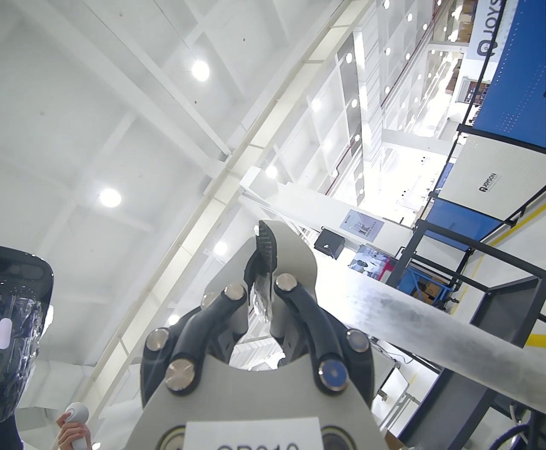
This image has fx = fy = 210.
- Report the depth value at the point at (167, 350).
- Maybe 0.07 metres.
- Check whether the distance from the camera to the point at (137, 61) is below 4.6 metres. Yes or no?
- yes
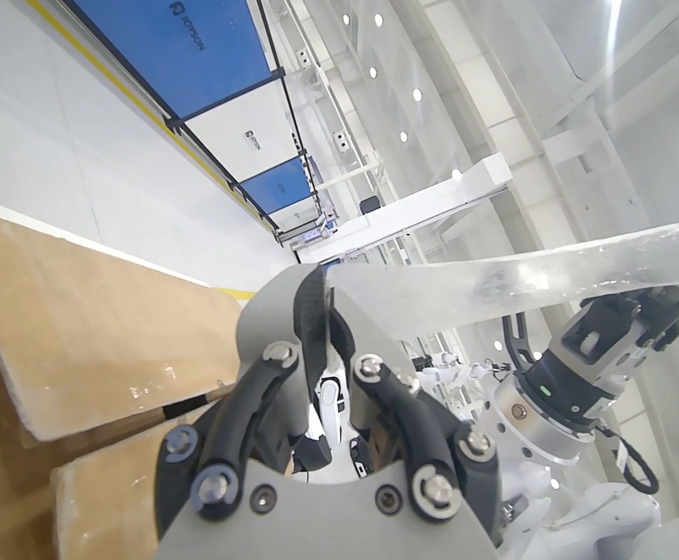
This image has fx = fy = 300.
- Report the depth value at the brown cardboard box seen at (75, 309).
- Maybe 0.14 metres.
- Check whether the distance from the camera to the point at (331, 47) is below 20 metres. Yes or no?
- yes
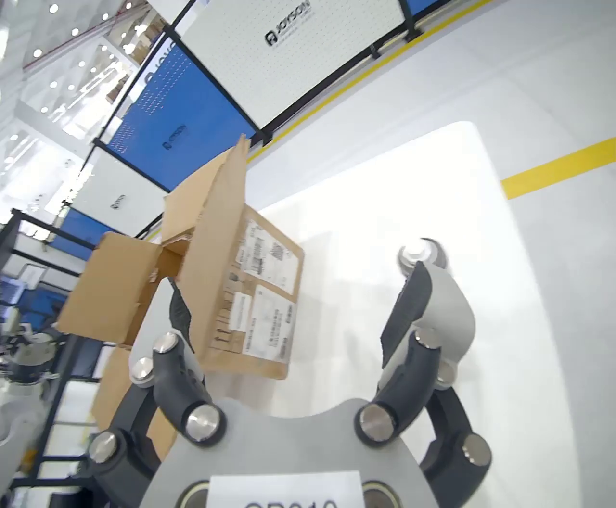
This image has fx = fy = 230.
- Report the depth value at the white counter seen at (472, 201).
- Maybe 0.30 metres.
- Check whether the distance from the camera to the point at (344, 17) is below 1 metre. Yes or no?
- no
